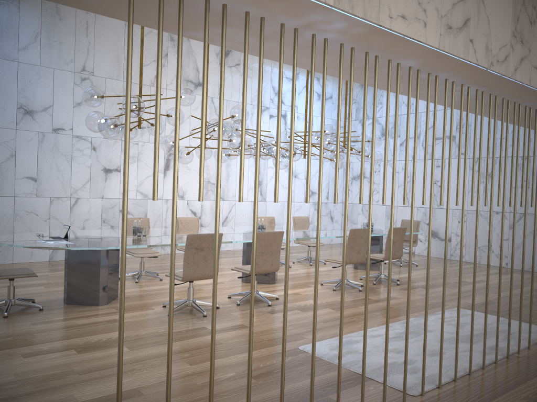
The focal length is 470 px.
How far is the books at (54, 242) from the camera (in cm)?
546.0
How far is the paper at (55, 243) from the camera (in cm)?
537.8
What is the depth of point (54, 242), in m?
5.551
